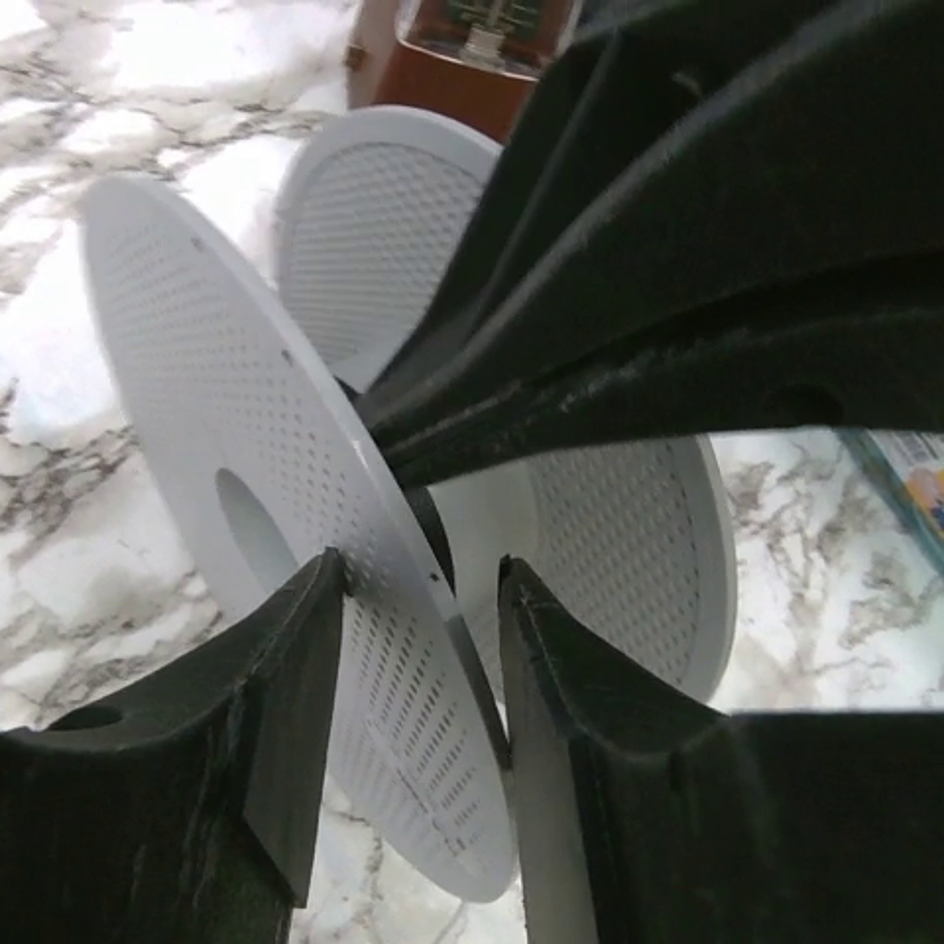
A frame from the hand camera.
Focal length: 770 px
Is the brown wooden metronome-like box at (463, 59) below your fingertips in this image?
no
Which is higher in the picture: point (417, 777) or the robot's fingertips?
the robot's fingertips
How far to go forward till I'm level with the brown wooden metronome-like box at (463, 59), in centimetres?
28.1
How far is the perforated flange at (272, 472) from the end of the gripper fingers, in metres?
0.038
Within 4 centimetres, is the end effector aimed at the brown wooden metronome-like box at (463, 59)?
yes
